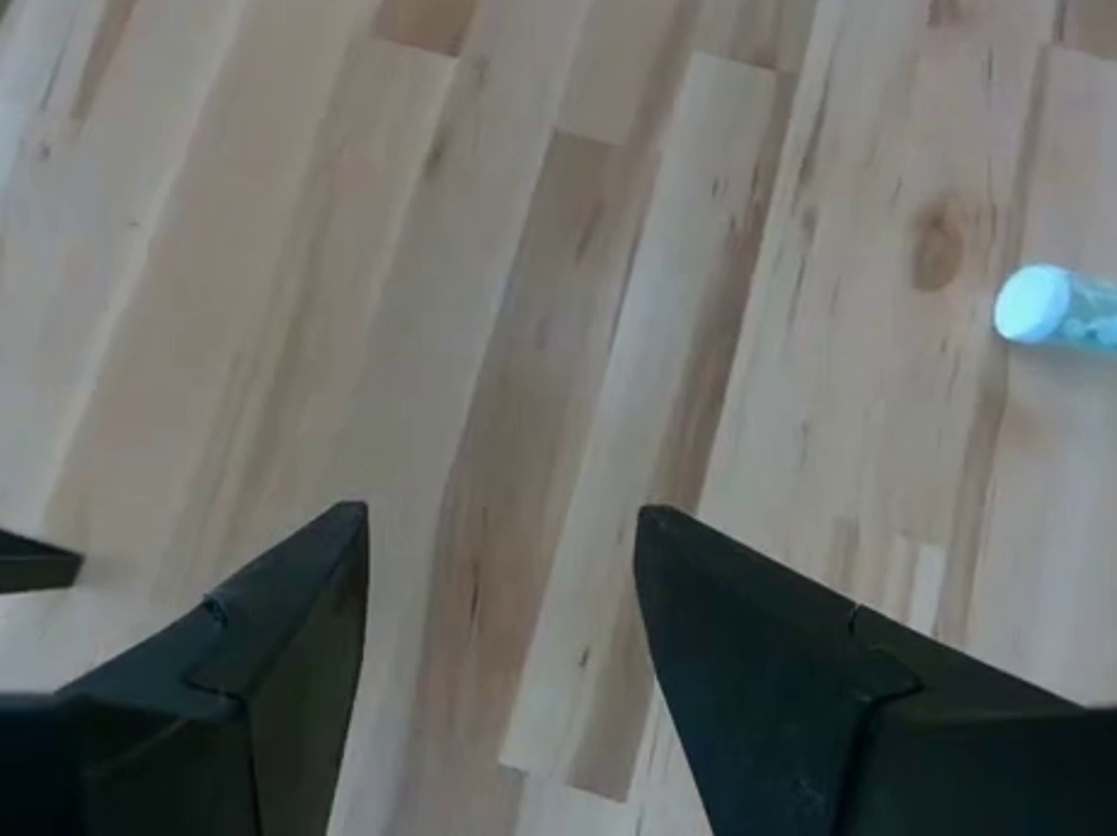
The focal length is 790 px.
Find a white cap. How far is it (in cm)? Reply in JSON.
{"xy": [1035, 291], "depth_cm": 27.1}
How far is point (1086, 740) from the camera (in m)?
0.04
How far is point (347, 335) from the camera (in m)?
0.29
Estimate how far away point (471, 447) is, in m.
0.28
